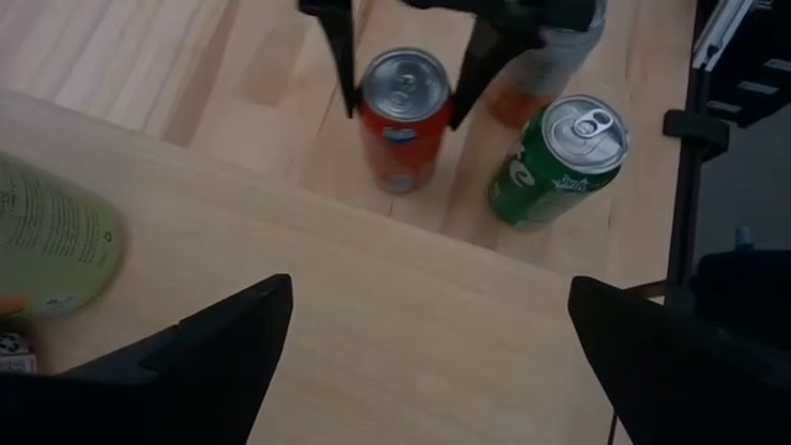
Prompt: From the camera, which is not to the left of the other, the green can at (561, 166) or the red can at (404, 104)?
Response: the green can

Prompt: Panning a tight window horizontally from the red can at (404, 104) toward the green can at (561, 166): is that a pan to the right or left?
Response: right

